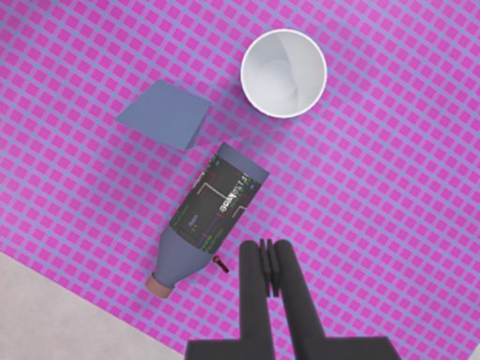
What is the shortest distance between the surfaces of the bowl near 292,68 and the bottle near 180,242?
approx. 4.7 cm
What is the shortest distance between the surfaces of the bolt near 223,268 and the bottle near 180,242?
approx. 1.2 cm
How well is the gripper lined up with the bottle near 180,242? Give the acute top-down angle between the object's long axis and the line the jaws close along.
approx. 55°
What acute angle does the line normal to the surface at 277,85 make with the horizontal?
approx. 90°
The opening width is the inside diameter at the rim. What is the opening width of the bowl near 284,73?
approx. 8.4 cm
